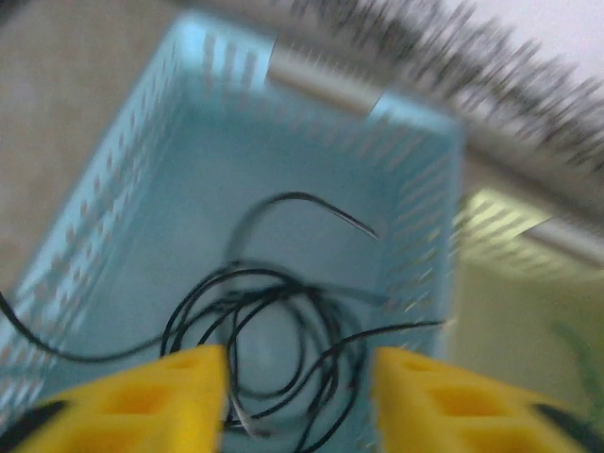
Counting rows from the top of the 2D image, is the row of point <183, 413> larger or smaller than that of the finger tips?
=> larger
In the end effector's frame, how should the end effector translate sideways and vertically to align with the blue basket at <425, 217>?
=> right: 8.8 cm / down: 3.3 cm
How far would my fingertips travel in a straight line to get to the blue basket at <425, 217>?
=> 19.1 cm
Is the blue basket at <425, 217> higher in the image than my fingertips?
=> yes
